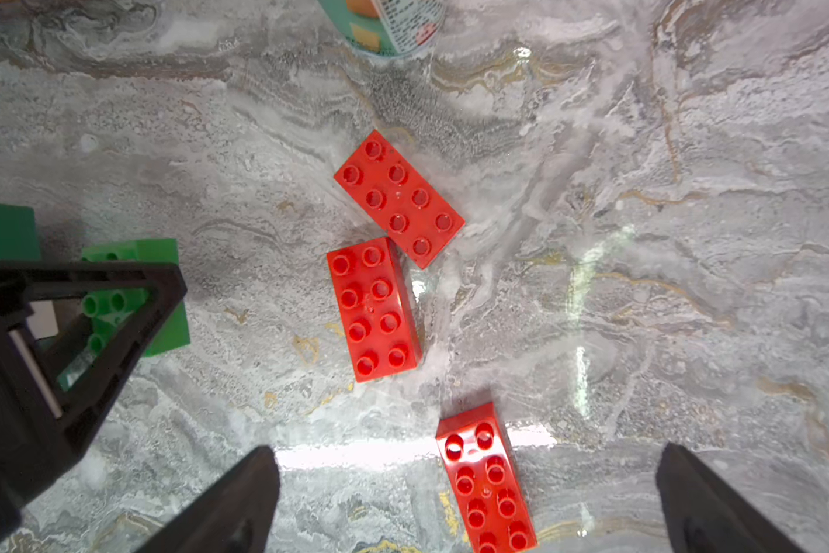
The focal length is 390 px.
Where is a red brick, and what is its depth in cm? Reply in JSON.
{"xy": [399, 199], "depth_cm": 19.8}
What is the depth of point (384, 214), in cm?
19.8
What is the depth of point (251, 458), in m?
0.087
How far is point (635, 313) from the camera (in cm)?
21.1
